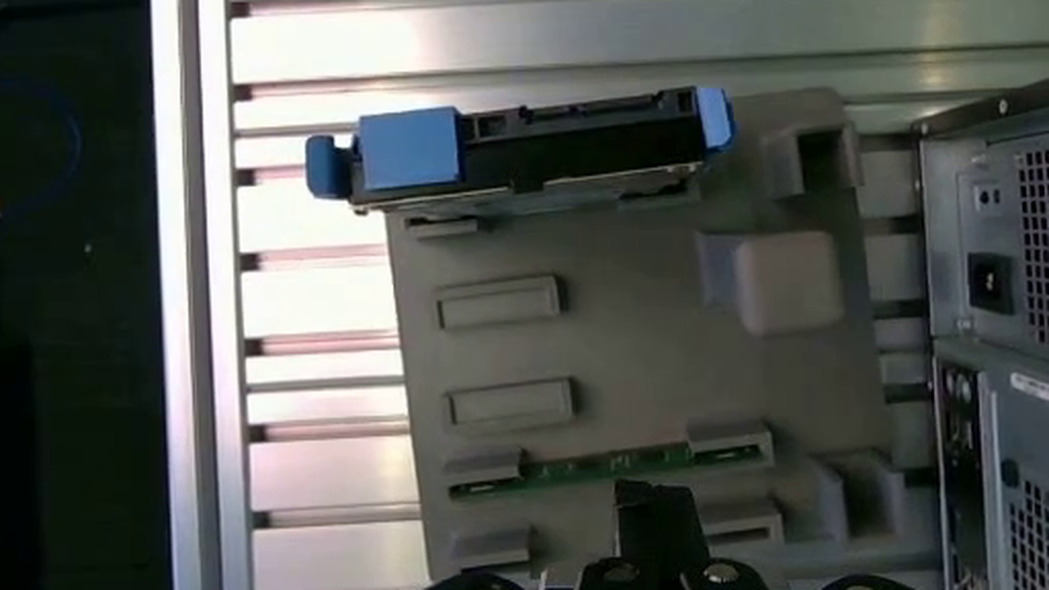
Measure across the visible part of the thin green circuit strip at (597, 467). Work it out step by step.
Physical span ≈ 13.4 cm
Opposite edges: (452, 487), (757, 446)
Apparent span = sqrt((757 - 452)^2 + (487 - 446)^2) = 308 px
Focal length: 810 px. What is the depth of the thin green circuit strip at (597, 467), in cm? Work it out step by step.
Depth = focal length * physical span / apparent span = 810 * 13.4 / 308 = 35.2 cm
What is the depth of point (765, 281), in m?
0.236
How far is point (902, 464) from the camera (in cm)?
37.8
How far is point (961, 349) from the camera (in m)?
0.346
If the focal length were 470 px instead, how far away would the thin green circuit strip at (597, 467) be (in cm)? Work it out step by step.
Depth = focal length * physical span / apparent span = 470 * 13.4 / 308 = 20.4 cm
